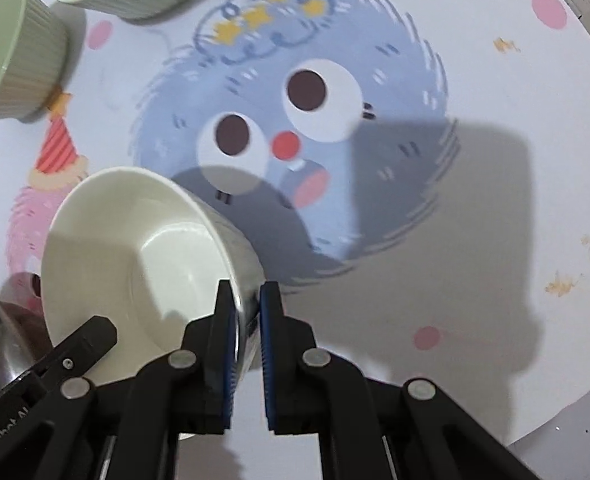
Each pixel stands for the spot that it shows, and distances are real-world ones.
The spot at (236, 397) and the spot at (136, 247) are 0.105 metres apart.
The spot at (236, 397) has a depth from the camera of 0.187 metres.
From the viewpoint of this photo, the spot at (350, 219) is 0.163 metres away.
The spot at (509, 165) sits 0.142 metres from the camera.
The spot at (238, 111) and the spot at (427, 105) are 0.097 metres apart.
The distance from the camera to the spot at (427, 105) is 0.148 metres.
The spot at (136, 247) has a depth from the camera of 0.175 metres.
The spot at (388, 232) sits 0.159 metres from the camera.
